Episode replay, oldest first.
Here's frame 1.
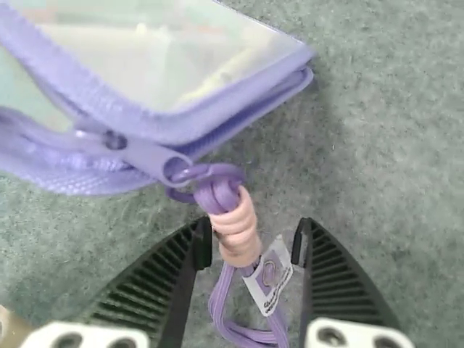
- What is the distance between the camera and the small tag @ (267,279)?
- 15.2 cm.
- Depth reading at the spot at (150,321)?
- 8.3 cm.
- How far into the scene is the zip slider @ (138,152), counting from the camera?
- 9.7 cm.
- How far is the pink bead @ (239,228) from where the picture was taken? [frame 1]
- 12.3 cm.
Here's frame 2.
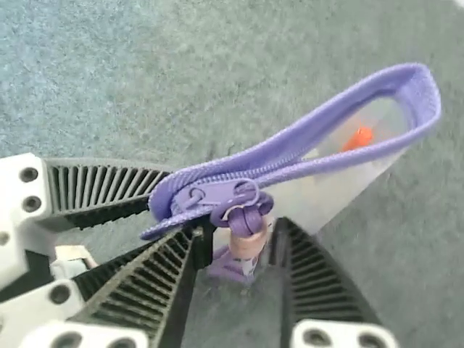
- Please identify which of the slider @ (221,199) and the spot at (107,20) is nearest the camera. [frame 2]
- The slider @ (221,199).
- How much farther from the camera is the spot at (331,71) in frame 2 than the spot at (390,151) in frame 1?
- 15.3 cm.
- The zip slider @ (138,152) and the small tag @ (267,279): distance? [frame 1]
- 8.9 cm.
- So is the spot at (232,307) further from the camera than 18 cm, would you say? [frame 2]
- Yes.
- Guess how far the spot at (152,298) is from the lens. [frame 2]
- 8.9 cm.
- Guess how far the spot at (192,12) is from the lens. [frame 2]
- 39.4 cm.
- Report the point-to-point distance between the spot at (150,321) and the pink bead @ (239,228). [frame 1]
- 4.9 cm.
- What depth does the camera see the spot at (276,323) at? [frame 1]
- 18.8 cm.
